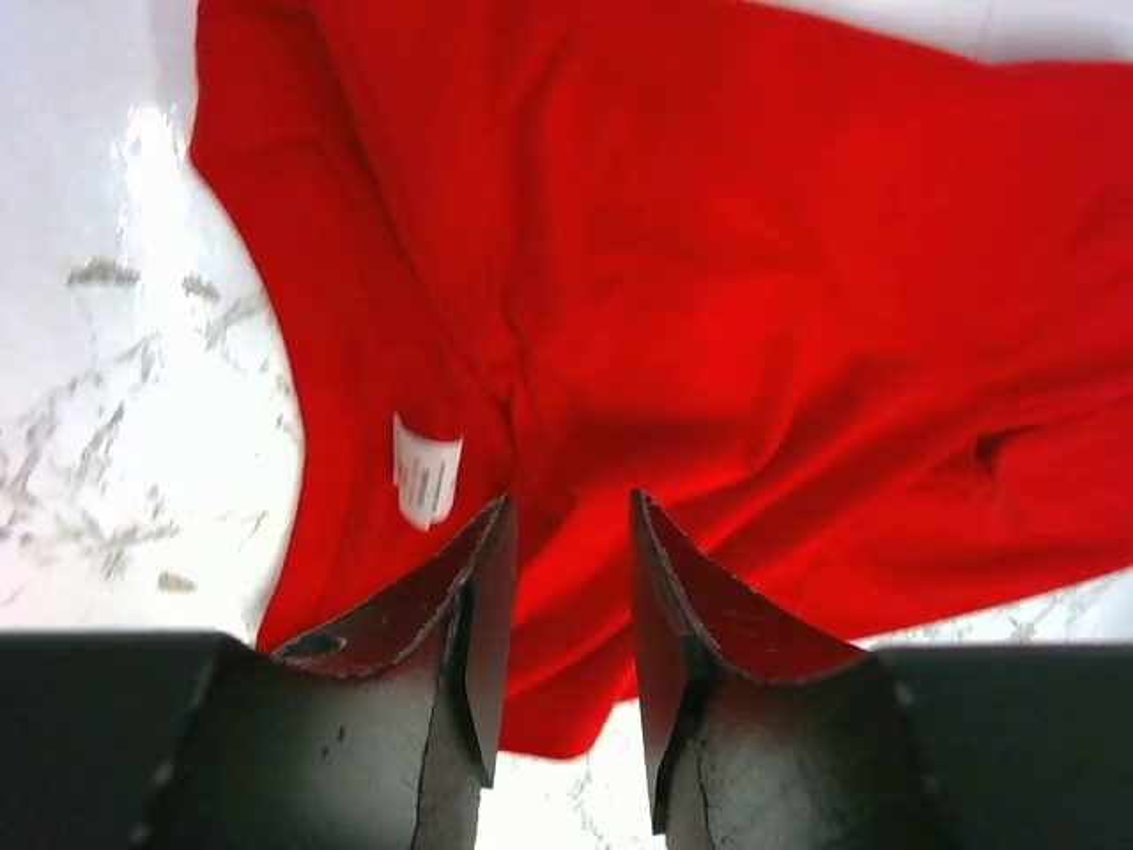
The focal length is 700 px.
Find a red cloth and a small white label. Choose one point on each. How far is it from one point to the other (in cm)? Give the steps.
Red cloth: pixel (785, 273), depth ≈ 20.8 cm
Small white label: pixel (427, 464), depth ≈ 19.0 cm
Difference in the image plane ≈ 11.8 cm
Depth difference = 20.8 - 19.0 = 1.8 cm
Distance = √(difference in the image plane² + depth difference²) = √(11.8² + 1.8²) = 11.9 cm
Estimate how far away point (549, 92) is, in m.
0.165
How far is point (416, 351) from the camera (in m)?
0.185
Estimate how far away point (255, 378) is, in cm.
18.3
